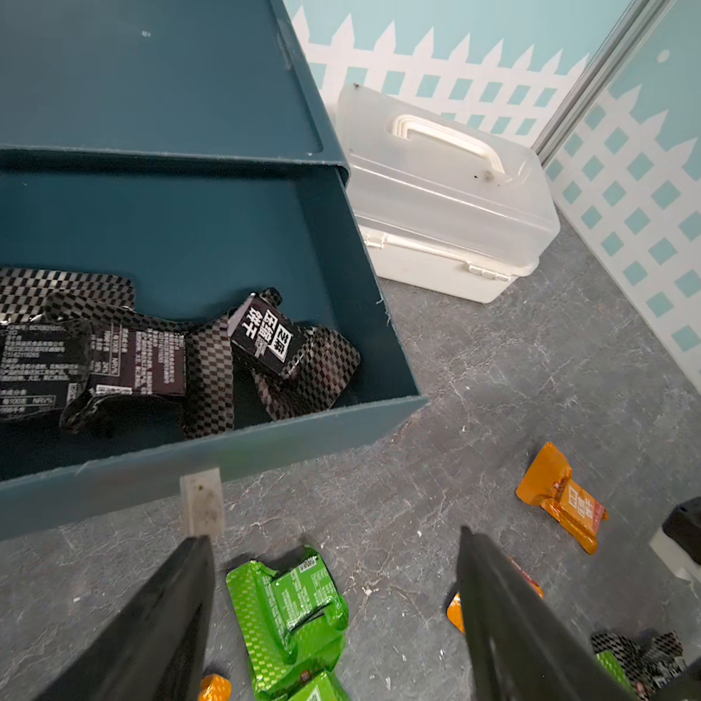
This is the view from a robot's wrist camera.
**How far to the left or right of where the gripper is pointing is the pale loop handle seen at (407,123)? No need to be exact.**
3 in right

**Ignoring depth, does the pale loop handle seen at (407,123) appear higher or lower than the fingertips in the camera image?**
higher

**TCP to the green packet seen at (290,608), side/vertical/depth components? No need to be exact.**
1 in left, 8 in down, 4 in forward

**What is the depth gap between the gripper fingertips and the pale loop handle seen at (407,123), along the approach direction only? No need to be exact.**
16 in

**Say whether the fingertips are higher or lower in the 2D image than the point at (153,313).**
lower

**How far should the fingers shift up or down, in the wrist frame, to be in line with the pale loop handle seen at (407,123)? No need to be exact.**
4 in up

